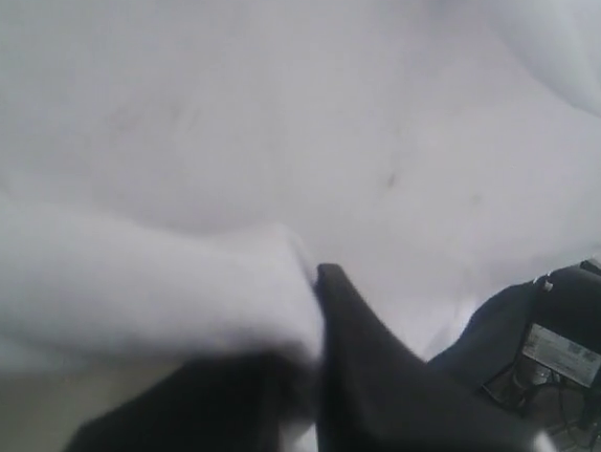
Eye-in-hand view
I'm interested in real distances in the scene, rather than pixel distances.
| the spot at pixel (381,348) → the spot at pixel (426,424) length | 2 centimetres |
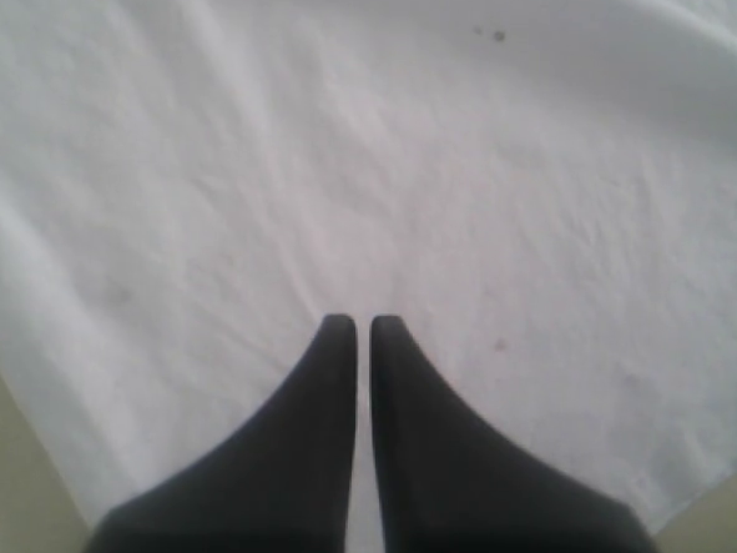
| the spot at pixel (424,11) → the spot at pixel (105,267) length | 14 centimetres |
